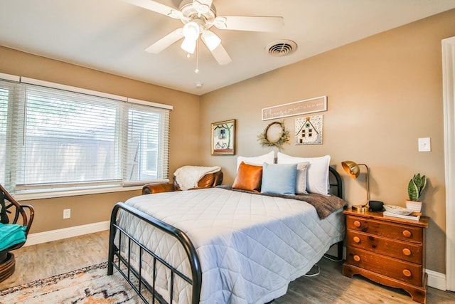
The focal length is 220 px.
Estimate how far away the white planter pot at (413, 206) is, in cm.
189.8
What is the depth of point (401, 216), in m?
1.870
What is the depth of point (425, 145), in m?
2.012
